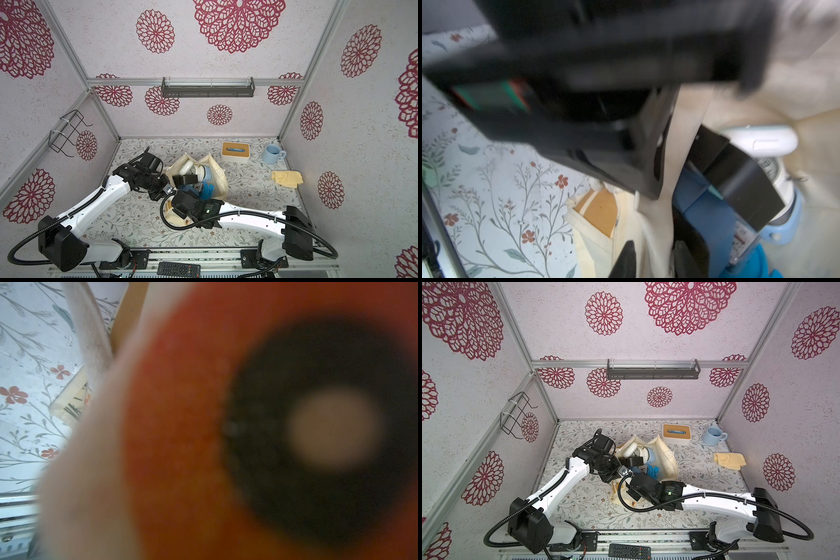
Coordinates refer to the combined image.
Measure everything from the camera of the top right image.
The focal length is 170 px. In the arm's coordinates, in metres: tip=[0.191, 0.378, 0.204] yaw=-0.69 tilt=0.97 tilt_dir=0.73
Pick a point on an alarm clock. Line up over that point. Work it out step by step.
Alarm clock: at (782, 183)
Where the gripper would land: (628, 253)
Gap right in the image ≈ 0.192 m
Gap up in the image ≈ 0.078 m
Image right, in the arm's axes = (cos(yaw), sin(yaw)) = (cos(-0.69), sin(-0.69)) = (0.771, -0.637)
Image up, in the arm's axes = (-sin(yaw), cos(yaw)) = (0.637, 0.771)
Move = gap right × image right + gap up × image up = 0.192 × (0.771, -0.637) + 0.078 × (0.637, 0.771) = (0.198, -0.062) m
Target = tip + move = (0.191, 0.378) + (0.198, -0.062) = (0.389, 0.316) m
Distance to move = √(0.198² + (-0.062)²) = 0.207 m
Already lined up (within 0.02 m)? 0.207 ≥ 0.02, so no
